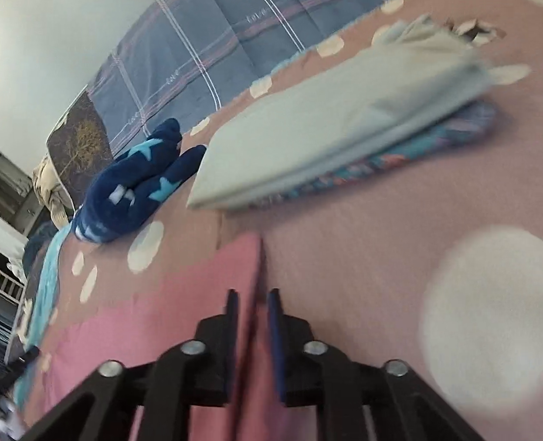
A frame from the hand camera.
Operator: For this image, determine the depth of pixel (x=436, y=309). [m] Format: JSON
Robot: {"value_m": 0.090}
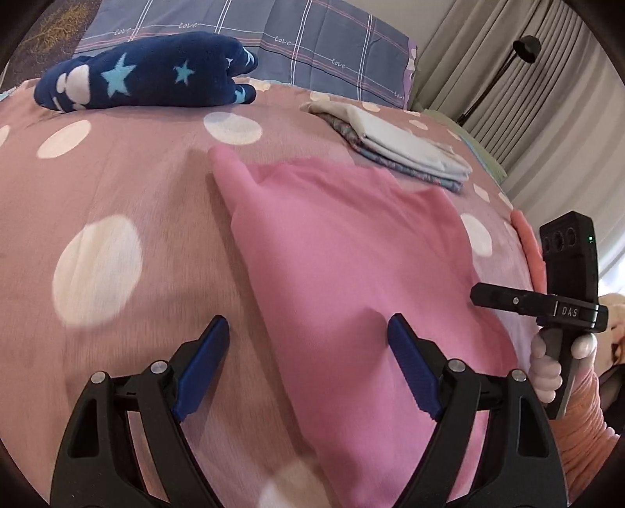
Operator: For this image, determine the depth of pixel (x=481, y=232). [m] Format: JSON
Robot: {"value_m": 0.284}
